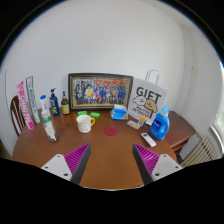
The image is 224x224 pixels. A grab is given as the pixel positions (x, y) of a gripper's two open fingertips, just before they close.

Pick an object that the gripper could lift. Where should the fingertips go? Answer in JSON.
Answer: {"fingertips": [[39, 117], [52, 115]]}

